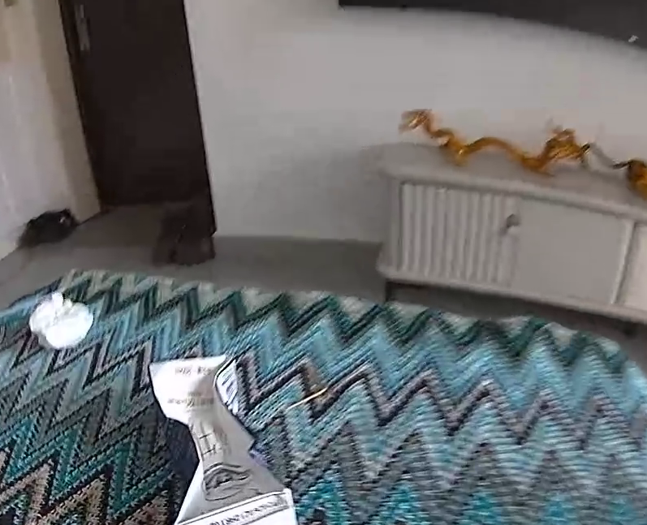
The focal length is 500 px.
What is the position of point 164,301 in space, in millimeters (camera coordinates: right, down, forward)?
(-144, 33, 440)

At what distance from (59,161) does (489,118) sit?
1982mm

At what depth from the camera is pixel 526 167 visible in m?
1.235

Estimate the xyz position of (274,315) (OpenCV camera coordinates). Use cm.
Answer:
(-4.0, 4.3, 40.8)

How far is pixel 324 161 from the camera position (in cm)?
149.5

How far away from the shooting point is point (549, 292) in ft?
3.891

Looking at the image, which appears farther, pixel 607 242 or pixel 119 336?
pixel 607 242

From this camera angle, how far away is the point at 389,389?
32.3 centimetres

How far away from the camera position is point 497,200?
113.6cm

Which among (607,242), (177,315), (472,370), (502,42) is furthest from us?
(502,42)

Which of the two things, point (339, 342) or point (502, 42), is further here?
point (502, 42)

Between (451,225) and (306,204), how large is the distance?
0.533 metres

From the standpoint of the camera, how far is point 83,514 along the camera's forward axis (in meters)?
0.223

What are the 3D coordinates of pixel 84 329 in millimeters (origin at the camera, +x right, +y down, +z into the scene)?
(-197, 49, 379)

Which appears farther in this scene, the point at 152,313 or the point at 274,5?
the point at 274,5

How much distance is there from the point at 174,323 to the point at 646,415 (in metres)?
0.380

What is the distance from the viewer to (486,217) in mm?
1157

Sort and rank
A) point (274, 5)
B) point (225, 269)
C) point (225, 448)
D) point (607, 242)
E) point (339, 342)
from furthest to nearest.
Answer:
1. point (225, 269)
2. point (274, 5)
3. point (607, 242)
4. point (339, 342)
5. point (225, 448)

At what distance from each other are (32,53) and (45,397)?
2.384 meters

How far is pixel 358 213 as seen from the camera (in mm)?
1530

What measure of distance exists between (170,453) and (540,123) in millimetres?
1316

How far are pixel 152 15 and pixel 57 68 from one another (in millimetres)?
564

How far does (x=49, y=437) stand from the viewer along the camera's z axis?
280 mm
